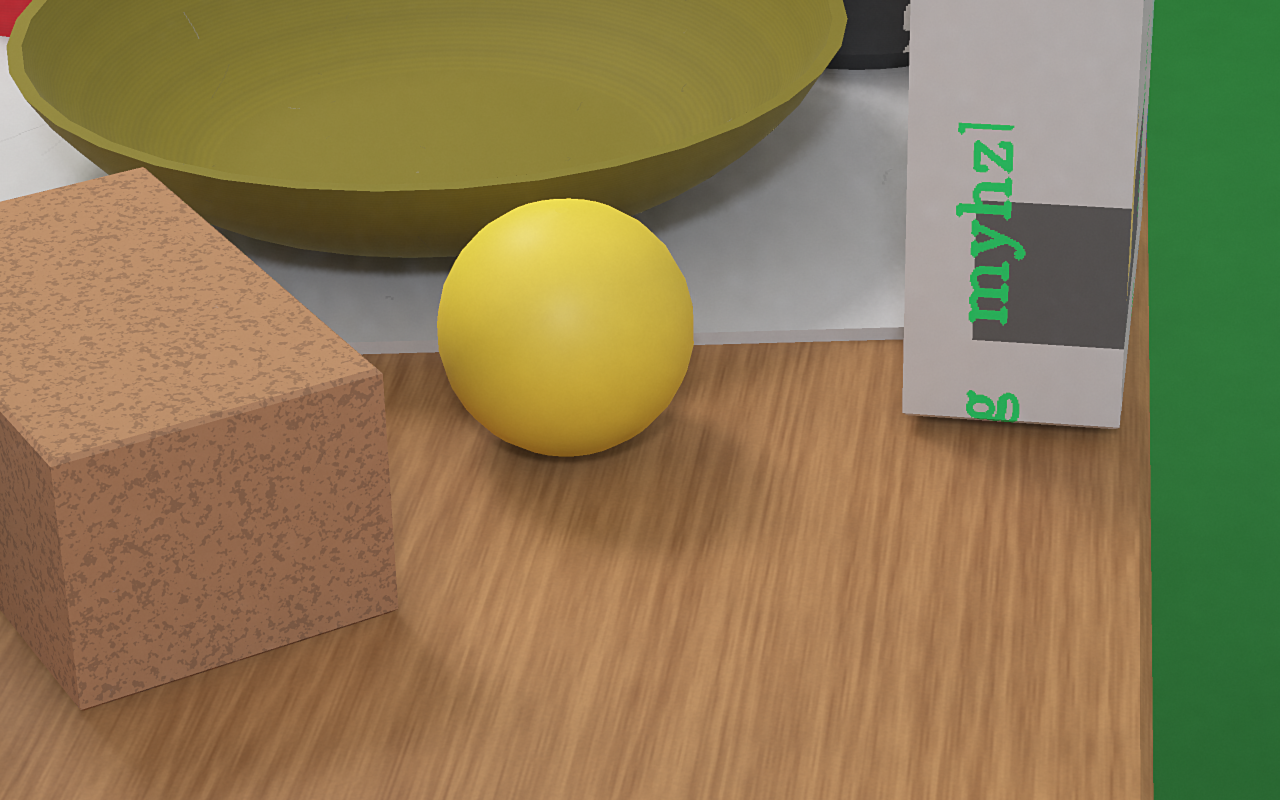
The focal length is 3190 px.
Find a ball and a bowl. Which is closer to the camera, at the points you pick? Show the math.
Ball: pixel (565, 327), depth ~ 52.8 cm
Bowl: pixel (416, 104), depth ~ 68.0 cm
Depths: 52.8 < 68.0
Closer to the camera: ball
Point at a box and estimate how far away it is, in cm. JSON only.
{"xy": [175, 447], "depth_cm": 47.7}
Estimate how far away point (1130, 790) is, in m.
0.464
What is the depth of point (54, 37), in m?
0.652
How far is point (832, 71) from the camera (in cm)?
70.2
